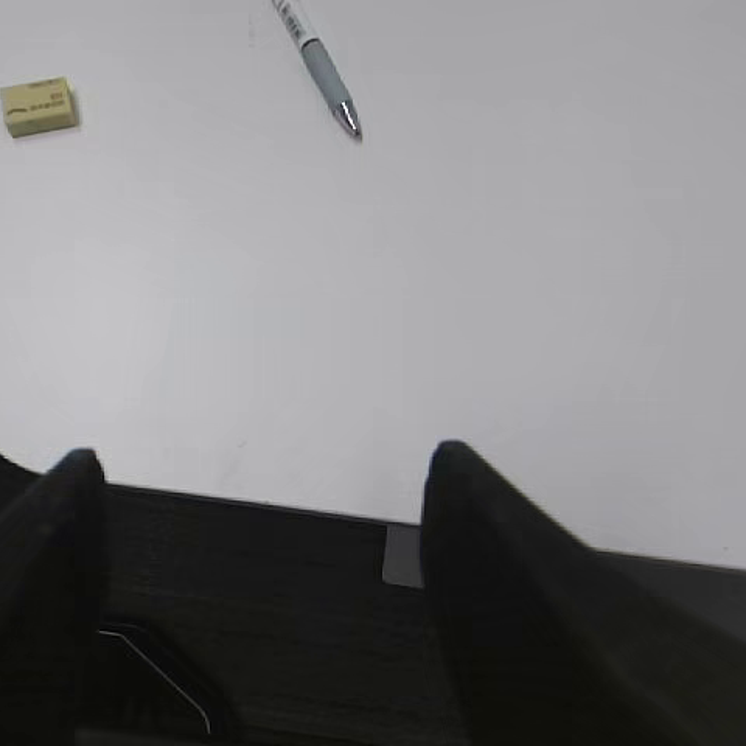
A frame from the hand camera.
Follow the gripper's pointing line: does it get within 0.05 m of the eraser near [36, 108]?
[A] Yes
[B] No
B

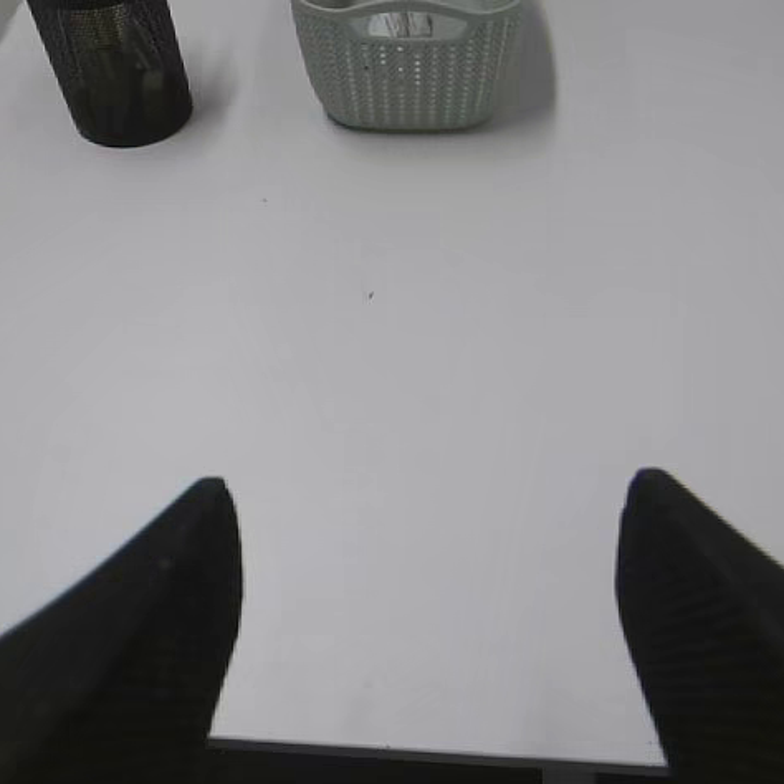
Follow the gripper's pointing line: does it get within 0.02 m of the basket near [427, 73]?
[A] Yes
[B] No
B

